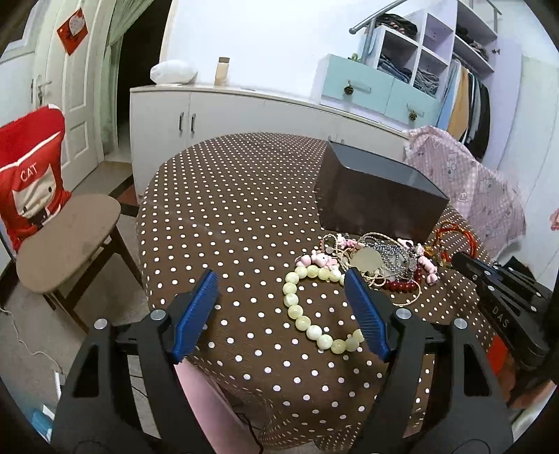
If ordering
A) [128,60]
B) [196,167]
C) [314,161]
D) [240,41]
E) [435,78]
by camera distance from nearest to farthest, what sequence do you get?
[196,167]
[314,161]
[435,78]
[240,41]
[128,60]

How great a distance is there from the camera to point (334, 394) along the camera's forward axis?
8.6 centimetres

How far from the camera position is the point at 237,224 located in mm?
191

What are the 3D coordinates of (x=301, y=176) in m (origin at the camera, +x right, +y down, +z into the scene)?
(0.030, -0.058, 0.312)

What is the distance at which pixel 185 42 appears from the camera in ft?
3.36

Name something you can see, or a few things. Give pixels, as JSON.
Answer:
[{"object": "pale green bead bracelet", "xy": [297, 307]}, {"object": "red cat cushion", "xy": [27, 188]}]

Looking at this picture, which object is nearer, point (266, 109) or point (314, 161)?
point (314, 161)

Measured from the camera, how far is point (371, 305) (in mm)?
80

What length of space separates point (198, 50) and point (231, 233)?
5.042ft

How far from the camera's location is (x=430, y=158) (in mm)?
870

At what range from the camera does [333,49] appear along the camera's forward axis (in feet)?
3.48

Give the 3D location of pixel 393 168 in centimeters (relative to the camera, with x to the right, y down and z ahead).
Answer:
(13.1, -5.5, 22.2)

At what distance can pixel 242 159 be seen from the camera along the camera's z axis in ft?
1.06

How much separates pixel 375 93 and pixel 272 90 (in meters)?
0.66

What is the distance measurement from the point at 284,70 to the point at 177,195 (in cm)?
133.2

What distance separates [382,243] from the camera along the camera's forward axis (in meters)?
0.21

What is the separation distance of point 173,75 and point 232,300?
141.5 centimetres

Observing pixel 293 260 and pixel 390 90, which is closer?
pixel 293 260
